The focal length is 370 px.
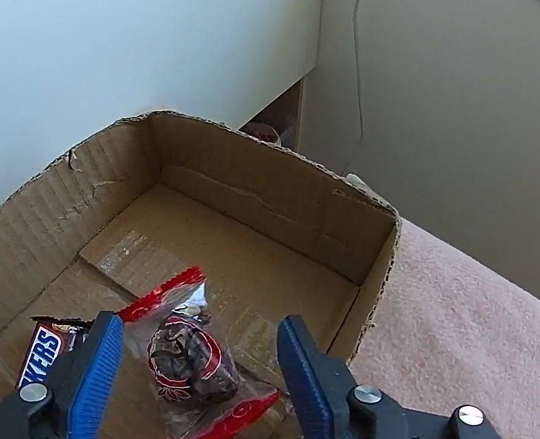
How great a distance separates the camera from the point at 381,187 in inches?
27.87

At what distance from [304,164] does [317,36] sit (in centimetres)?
52.0

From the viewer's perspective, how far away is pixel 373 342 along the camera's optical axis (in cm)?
18.8

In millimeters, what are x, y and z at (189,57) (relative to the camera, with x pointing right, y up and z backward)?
(-79, 171, -356)

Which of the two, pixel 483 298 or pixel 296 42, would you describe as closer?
pixel 483 298

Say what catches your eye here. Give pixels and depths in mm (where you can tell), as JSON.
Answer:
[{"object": "red-edged clear snack packet", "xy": [195, 372]}, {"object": "open brown cardboard box", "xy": [320, 210], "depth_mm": 191}]

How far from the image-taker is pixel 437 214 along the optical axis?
0.667m

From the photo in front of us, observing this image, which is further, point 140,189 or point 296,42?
point 296,42

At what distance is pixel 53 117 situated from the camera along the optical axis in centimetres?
24.5

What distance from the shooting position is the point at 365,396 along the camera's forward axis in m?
0.078

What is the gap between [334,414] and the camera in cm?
7.3

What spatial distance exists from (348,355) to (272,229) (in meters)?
0.110

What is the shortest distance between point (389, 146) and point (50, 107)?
0.562 metres

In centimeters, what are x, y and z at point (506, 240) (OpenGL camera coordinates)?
(45.5, -3.4, -60.0)

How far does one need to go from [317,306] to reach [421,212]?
56.4cm

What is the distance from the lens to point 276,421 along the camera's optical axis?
0.507ft

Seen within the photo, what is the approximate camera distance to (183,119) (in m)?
0.203

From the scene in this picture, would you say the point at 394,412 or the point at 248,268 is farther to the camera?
the point at 248,268
